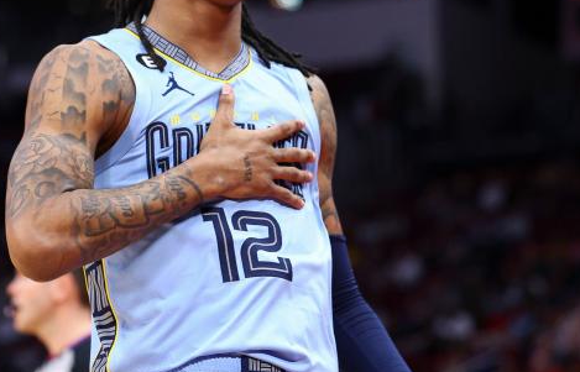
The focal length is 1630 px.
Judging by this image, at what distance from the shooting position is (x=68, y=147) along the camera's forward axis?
3010mm

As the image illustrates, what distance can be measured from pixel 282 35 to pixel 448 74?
2.87 m

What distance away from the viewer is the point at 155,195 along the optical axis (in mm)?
2964

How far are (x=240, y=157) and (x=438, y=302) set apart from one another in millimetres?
15506

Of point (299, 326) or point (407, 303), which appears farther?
point (407, 303)

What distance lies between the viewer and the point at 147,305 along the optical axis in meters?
3.06

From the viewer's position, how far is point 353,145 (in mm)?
24130

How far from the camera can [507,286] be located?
59.6 feet

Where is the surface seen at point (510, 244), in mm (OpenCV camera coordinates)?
(2584, 682, 19341)

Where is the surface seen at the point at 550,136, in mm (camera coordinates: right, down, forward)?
(3481, -662, 21987)

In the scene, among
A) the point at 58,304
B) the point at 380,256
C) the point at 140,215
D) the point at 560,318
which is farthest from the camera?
the point at 380,256

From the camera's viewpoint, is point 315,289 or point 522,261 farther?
point 522,261

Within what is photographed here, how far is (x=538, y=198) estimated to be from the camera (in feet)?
68.4

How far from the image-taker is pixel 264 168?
3.07m

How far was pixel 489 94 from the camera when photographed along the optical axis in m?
26.4

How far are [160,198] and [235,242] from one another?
20 centimetres

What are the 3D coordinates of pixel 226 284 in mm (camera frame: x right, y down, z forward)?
(-118, 185, 3044)

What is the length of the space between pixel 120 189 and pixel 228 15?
526mm

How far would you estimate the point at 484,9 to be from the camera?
26918mm

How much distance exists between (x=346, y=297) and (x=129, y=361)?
65cm

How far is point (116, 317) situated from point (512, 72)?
79.9 ft

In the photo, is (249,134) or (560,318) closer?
(249,134)

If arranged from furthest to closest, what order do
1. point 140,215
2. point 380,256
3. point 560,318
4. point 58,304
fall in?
point 380,256
point 560,318
point 58,304
point 140,215
